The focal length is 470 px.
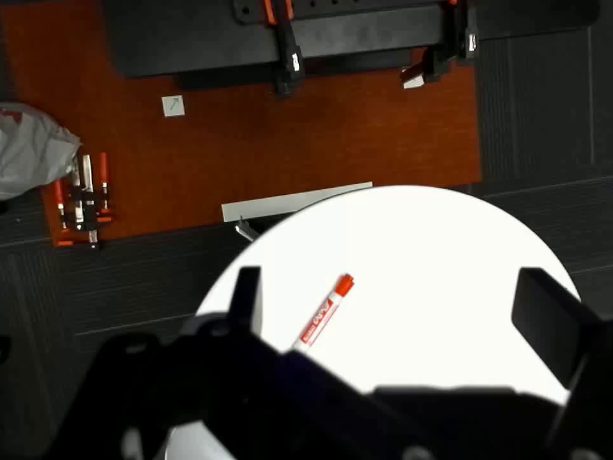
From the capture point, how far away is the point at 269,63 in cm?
55.5

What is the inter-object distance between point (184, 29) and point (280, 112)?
0.738m

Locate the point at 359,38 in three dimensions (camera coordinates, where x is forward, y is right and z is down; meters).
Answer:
(0.535, 0.060, -0.218)

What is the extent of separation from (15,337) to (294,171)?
856mm

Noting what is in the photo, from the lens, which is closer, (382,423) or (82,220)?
(382,423)

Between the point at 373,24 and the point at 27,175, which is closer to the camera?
the point at 373,24

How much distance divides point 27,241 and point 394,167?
998 millimetres

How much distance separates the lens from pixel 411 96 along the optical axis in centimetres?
130.0

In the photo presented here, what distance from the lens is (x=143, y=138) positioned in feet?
3.903

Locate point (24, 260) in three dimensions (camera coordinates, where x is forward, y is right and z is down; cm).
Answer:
(120.0, -72.9, 7.8)

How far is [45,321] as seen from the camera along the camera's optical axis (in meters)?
1.227

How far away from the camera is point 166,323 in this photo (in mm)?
1281

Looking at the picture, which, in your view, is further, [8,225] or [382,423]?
[8,225]

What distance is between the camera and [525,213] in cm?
141.8

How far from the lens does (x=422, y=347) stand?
64.1 cm

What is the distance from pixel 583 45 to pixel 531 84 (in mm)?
190

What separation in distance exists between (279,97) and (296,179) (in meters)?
0.674

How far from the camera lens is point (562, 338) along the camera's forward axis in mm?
132

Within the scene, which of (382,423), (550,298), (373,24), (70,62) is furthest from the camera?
(70,62)

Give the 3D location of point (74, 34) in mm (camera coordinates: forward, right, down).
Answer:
(1118, -558, -471)

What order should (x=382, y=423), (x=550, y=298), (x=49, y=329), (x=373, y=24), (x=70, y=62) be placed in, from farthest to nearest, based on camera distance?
(x=49, y=329) → (x=70, y=62) → (x=373, y=24) → (x=550, y=298) → (x=382, y=423)

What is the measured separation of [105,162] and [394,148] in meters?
0.771

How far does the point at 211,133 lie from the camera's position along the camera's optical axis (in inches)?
48.00
